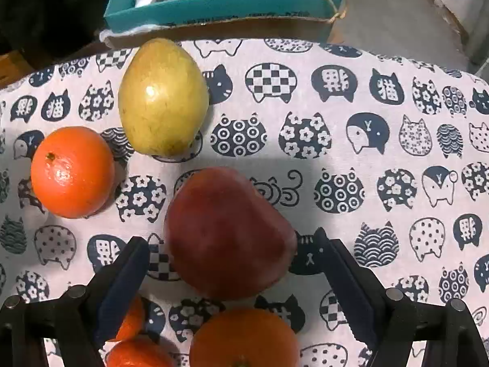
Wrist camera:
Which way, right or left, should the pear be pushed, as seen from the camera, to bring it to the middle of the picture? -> right
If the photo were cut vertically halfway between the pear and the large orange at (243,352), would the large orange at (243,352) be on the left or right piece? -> right
